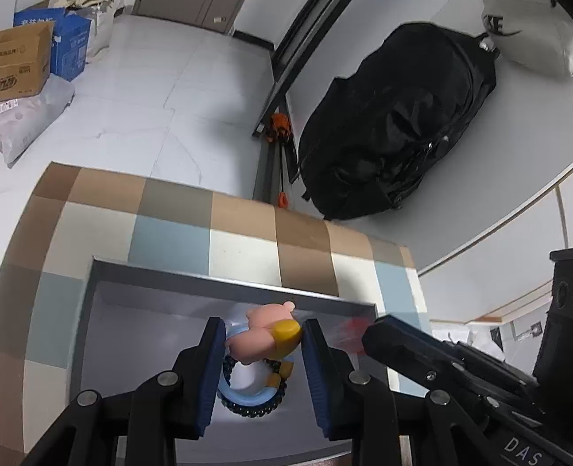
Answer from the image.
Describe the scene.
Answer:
A black gripper reaches over a grey tray holding a few small items, including something orange and yellow and a ring-shaped item. The tray sits on a cloth with brown, cream and pale blue checks. Beyond it are a pale tiled floor, a black bag and some boxes.
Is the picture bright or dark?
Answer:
Fairly bright
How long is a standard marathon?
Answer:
A marathon is about 42.2 kilometres long.
What distance separates the black backpack seen at [394, 122] from point [394, 89]?
Answer:
6cm
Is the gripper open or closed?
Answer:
Partly open
Need depth of the black backpack seen at [394, 122] from the camera.
Answer:
37cm
